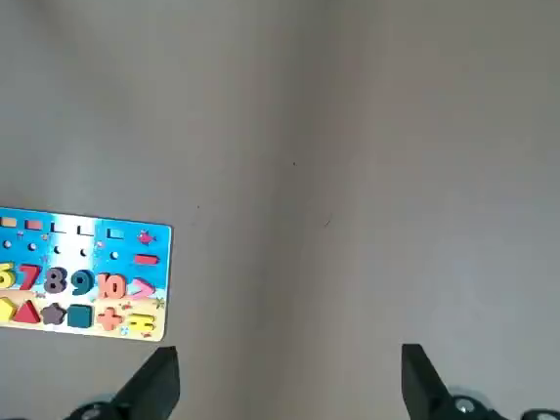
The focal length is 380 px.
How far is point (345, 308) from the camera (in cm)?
57.8
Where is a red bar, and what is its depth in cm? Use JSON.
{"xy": [140, 259], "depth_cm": 56.1}
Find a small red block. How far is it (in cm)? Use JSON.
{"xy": [26, 315], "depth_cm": 56.4}
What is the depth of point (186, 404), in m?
0.59
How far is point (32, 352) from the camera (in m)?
0.58
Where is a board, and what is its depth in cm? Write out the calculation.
Position in the image: (85, 275)
Endpoints: (76, 333), (88, 217)
Size in pixels = sqrt((88 - 76)^2 + (333 - 217)^2) = 117 px
True size: about 17.8 cm
Depth = focal length * true size / size in pixels = 380 * 17.8 / 117 = 57.8 cm
